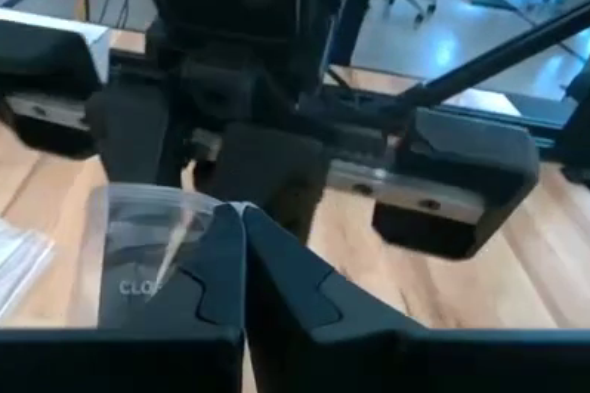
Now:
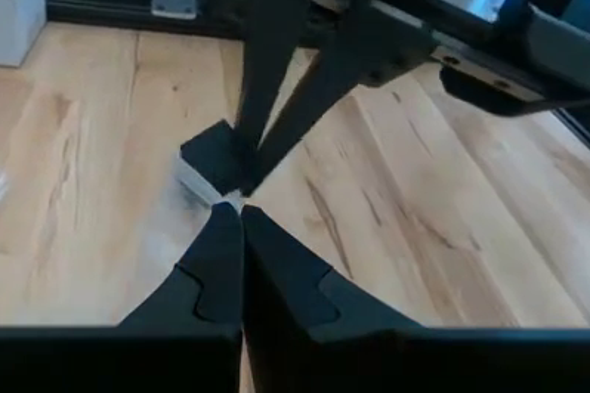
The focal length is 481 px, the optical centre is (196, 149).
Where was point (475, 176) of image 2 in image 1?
[521, 282]
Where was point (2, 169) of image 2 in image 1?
[52, 235]
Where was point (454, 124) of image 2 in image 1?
hidden
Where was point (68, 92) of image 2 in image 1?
hidden
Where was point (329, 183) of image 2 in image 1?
[364, 277]
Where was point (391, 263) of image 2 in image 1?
hidden
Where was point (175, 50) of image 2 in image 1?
hidden
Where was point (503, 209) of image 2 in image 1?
[550, 321]
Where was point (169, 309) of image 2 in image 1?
on the gripper
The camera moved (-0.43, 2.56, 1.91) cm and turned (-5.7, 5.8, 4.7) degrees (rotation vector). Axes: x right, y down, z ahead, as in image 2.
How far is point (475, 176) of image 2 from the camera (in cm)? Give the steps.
In image 1: (521, 282)
Lens distortion: small
Without the rotation = (521, 282) rotated by (5.7, -5.8, -4.7) degrees = (456, 203)
Disparity in y = 203 − 176 = 27 px
Pixels from centre = 203 − 149 = 54 px
Depth = (focal length × move down − pixels from centre × move ahead) / disparity = (481 × 2.56 − 54 × 1.91) / 27 = (1231.36 − 103.14) / 27 = 1128.22 / 27 = 41.8 cm
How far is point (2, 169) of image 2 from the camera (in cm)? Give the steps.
In image 1: (52, 235)
Lens distortion: small
Without the rotation = (52, 235) rotated by (5.7, -5.8, -4.7) degrees = (5, 202)
Disparity in y = 202 − 169 = 33 px
Pixels from centre = 202 − 149 = 53 px
Depth = (focal length × move down − pixels from centre × move ahead) / disparity = (481 × 2.56 − 53 × 1.91) / 33 = (1231.36 − 101.23) / 33 = 1130.13 / 33 = 34.2 cm
